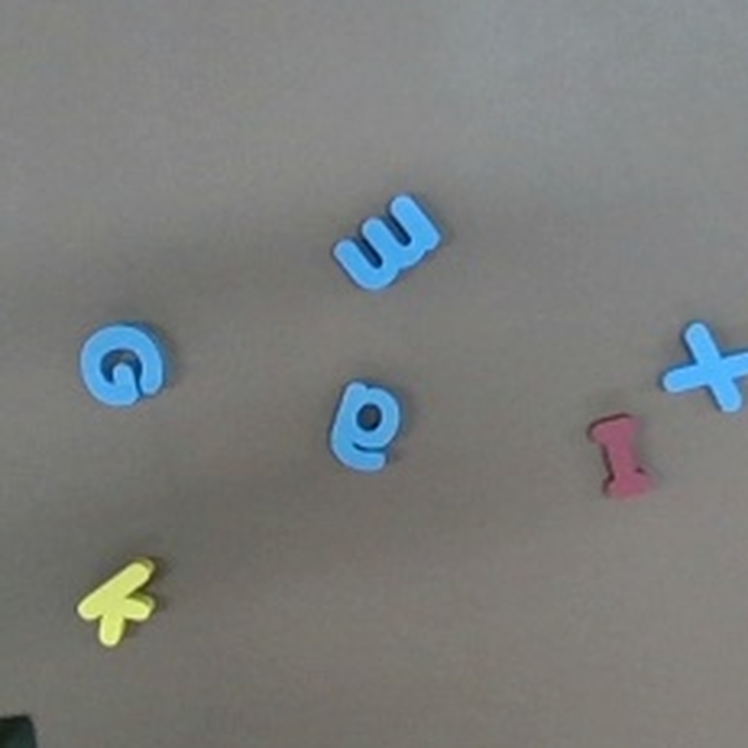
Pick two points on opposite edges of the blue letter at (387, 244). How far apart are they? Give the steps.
Real size ≈ 3.6 cm
Endpoints: (351, 273), (425, 215)
Size in pixels = √((425 − 351)² + (273 − 215)²) = 94 px
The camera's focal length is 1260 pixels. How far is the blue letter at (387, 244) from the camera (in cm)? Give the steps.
Depth = focal length × real size / size in pixels = 1260 × 3.6 / 94 = 48.3 cm
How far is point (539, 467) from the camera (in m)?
0.501
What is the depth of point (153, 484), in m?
0.502
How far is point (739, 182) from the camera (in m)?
0.486
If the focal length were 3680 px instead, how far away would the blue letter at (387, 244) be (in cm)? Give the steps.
Depth = focal length × real size / size in pixels = 3680 × 3.6 / 94 = 140.9 cm
